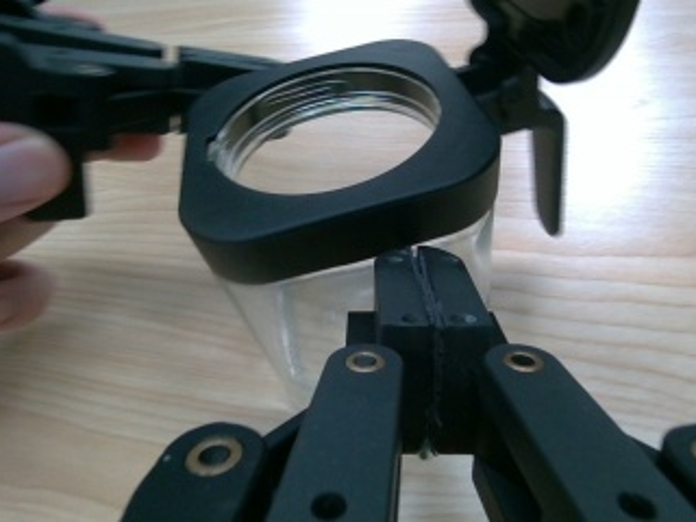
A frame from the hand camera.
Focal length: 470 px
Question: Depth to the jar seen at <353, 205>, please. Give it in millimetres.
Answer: 105 mm from the camera.

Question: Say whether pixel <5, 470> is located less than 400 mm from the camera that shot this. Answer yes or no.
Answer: Yes.

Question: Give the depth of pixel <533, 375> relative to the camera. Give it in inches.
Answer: It's about 3 in away.

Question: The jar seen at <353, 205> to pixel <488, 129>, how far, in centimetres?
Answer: Roughly 3 cm in a straight line.

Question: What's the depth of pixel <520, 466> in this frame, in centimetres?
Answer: I'd say 6 cm.

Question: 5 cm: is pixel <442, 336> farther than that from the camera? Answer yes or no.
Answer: Yes.

